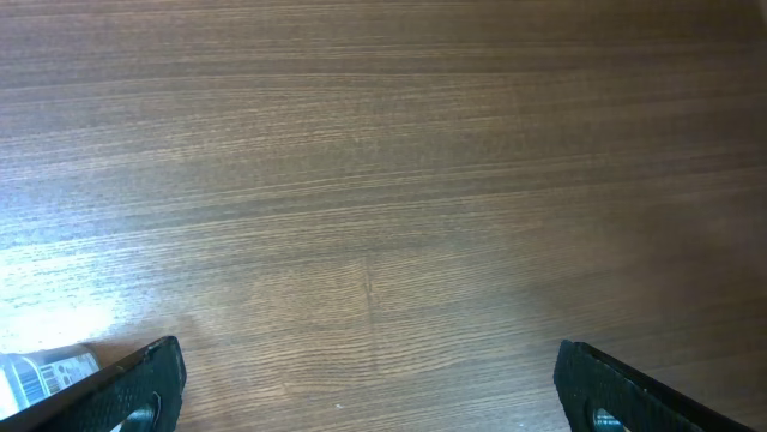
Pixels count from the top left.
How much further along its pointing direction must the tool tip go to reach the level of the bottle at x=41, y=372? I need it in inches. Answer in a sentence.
Looking down the gripper's axis, the fingertips are behind the bottle at x=41, y=372 by 3.8 in.
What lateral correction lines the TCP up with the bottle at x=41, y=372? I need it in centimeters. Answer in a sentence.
Centering the tool tip on the bottle at x=41, y=372 calls for a sideways translation of 20.2 cm left.
